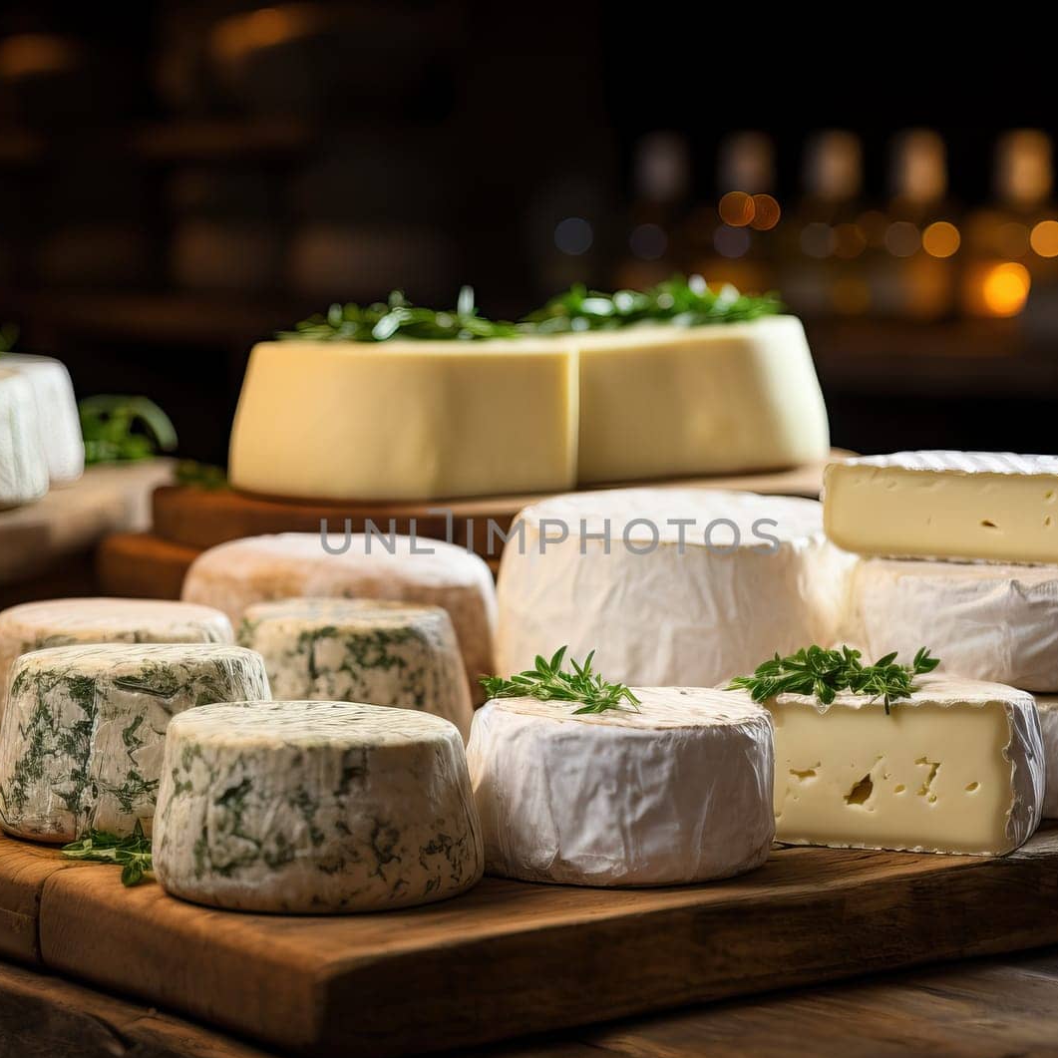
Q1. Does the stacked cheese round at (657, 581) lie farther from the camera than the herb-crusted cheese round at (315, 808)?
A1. yep

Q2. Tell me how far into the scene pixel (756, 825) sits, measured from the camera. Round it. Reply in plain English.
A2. Roughly 99cm from the viewpoint.

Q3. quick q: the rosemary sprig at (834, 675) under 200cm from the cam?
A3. yep

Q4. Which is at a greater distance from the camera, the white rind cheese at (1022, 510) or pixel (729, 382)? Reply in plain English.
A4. Pixel (729, 382), by depth.

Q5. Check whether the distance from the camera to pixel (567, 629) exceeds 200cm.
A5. nope

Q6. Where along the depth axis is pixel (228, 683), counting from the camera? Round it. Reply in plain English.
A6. 103cm from the camera.

